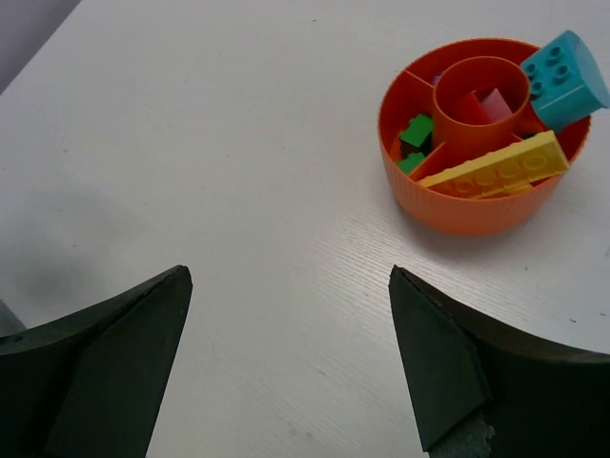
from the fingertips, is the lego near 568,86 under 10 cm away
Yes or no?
no
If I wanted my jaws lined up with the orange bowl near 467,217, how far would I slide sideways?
13.2 cm right or so.
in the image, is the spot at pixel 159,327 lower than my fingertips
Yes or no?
Yes.
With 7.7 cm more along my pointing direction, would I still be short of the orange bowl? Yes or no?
yes
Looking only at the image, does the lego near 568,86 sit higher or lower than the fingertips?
The lego near 568,86 is higher in the image.
